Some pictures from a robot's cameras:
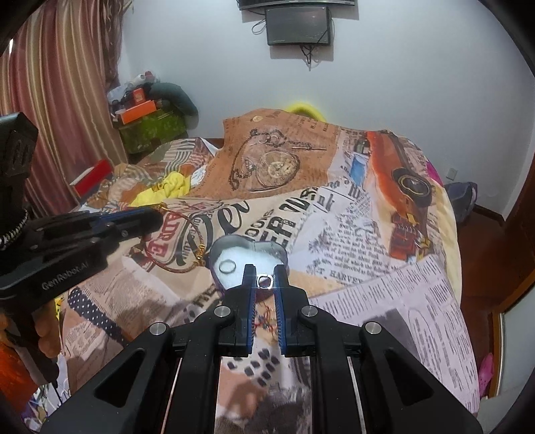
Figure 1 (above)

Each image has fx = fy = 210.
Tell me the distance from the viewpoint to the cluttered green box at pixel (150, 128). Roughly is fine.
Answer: 129cm
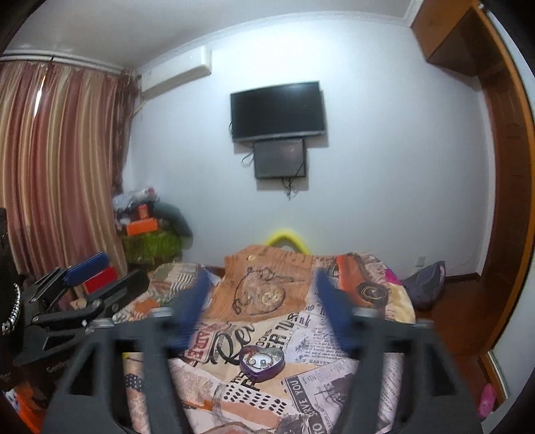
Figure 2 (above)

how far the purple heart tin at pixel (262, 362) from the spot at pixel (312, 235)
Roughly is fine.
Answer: 133cm
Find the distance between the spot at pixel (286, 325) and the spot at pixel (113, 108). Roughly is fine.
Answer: 249cm
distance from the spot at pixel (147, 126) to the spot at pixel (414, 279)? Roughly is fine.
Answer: 294cm
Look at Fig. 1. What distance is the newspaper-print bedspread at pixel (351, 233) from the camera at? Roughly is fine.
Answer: 31cm
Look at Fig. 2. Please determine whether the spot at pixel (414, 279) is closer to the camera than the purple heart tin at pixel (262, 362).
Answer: No
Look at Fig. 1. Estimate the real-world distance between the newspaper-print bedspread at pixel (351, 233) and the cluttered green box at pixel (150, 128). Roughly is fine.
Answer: 157cm
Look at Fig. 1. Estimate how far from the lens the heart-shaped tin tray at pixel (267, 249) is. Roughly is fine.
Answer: 28cm
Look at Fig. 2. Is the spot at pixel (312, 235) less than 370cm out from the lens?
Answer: Yes
